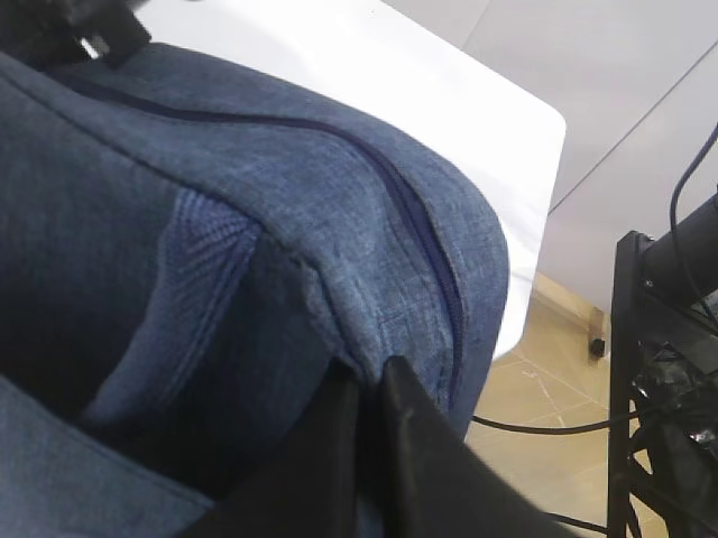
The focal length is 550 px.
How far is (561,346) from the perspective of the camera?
1.454 m

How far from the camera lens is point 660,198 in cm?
104.0

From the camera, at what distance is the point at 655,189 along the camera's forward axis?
1.027m

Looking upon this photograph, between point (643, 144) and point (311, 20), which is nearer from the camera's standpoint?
point (311, 20)

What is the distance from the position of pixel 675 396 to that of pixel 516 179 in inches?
9.79

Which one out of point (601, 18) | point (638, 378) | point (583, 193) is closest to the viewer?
point (638, 378)

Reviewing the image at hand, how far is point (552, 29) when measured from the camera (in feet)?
2.738

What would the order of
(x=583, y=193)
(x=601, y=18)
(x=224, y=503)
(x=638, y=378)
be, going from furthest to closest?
(x=583, y=193) > (x=601, y=18) > (x=638, y=378) > (x=224, y=503)

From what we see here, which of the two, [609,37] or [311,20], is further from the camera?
[609,37]

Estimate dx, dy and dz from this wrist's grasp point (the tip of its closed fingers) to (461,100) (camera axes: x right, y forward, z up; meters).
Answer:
(0.115, 0.516, 0.205)

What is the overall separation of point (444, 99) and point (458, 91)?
0.031 m

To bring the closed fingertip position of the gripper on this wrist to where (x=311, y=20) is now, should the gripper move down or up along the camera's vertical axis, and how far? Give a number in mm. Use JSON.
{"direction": "up", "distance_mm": 291}

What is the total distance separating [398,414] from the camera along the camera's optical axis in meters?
0.091

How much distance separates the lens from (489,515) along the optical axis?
65mm

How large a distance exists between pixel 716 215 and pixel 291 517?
0.521m

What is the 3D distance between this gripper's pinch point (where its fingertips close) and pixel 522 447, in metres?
1.250

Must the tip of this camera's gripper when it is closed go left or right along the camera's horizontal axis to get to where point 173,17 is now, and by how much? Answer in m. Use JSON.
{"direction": "left", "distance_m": 0.182}

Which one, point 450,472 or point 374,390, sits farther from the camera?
point 374,390

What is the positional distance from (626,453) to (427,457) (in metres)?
0.520

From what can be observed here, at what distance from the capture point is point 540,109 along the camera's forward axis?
689mm

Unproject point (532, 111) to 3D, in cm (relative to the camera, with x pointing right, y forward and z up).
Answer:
(21.2, 67.9, 17.1)

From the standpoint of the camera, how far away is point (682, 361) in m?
0.485

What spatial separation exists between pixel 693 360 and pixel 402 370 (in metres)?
0.475

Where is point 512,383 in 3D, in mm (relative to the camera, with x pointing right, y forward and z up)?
(368, 1335, -321)

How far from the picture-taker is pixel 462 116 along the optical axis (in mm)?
618

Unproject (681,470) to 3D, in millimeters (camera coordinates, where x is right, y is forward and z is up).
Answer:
(281, 486, -192)

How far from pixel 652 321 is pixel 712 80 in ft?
1.847
